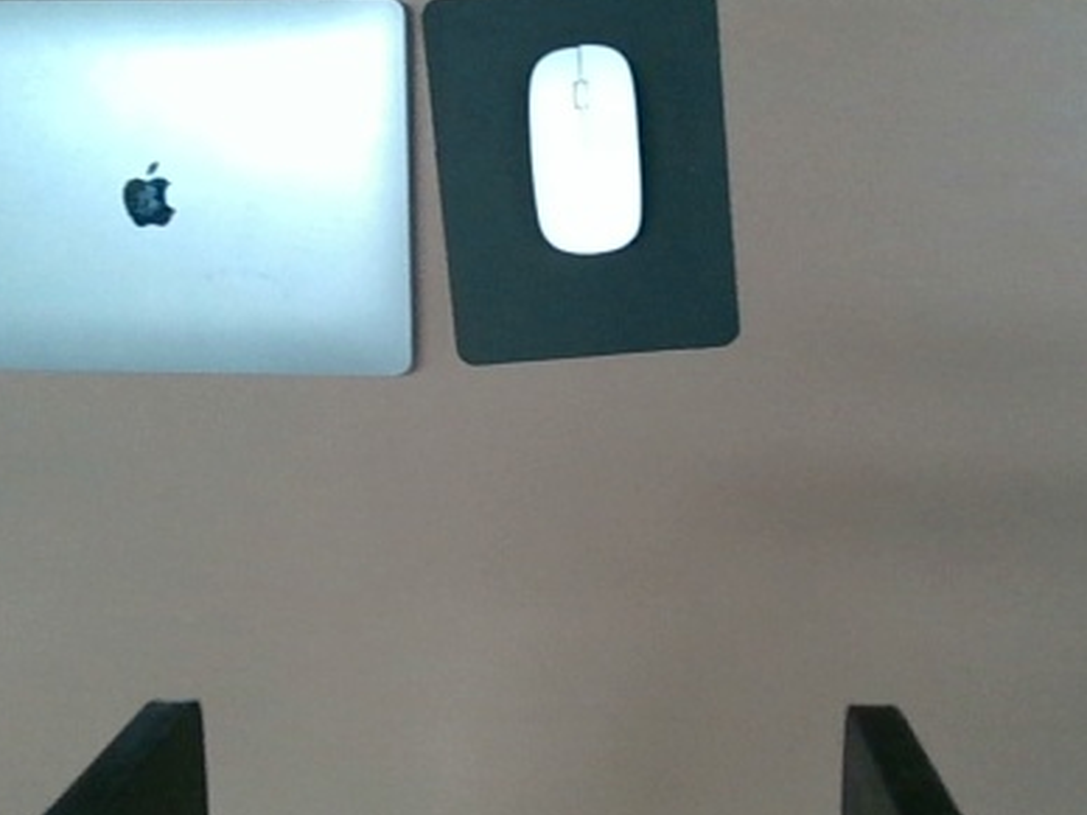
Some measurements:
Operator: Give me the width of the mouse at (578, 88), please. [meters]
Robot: 0.060 m
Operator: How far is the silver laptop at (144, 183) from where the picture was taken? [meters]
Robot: 0.622 m
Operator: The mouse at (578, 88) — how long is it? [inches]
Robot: 4.5 in
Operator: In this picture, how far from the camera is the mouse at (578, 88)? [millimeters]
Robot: 595 mm
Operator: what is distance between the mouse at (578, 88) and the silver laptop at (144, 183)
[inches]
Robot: 10.1 in
